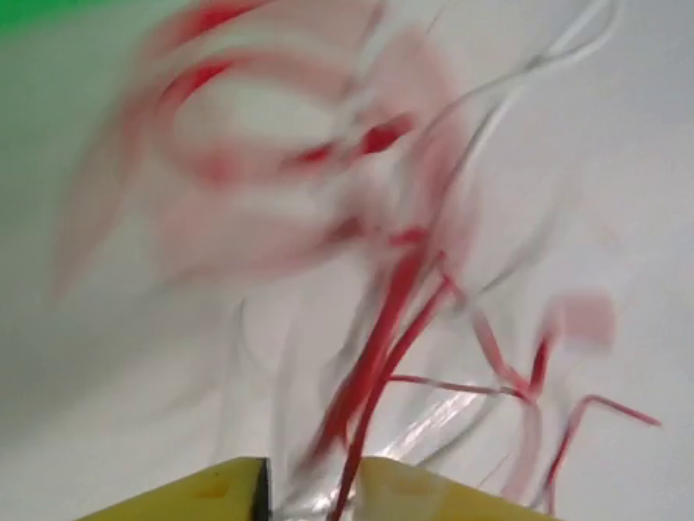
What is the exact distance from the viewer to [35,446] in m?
0.157

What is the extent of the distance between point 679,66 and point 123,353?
26.3cm

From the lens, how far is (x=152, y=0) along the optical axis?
0.184m

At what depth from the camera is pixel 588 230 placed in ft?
0.813

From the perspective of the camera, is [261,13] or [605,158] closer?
[261,13]

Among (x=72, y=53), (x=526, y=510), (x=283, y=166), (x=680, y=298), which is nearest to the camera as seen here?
(x=526, y=510)

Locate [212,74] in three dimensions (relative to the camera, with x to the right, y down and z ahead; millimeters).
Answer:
(-42, -59, 190)

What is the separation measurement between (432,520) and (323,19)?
17.8 cm

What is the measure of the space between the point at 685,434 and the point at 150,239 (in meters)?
0.224

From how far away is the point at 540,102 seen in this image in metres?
0.245

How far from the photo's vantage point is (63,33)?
17.2 cm

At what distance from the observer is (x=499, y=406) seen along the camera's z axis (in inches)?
8.71

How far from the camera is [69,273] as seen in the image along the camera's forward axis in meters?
0.166

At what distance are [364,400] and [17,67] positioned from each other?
144 mm

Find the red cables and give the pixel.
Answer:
(315,183)

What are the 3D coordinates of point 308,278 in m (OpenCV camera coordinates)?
(-0.013, 0.006, 0.196)

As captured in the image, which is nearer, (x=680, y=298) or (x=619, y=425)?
(x=619, y=425)

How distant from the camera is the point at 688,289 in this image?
0.878 ft
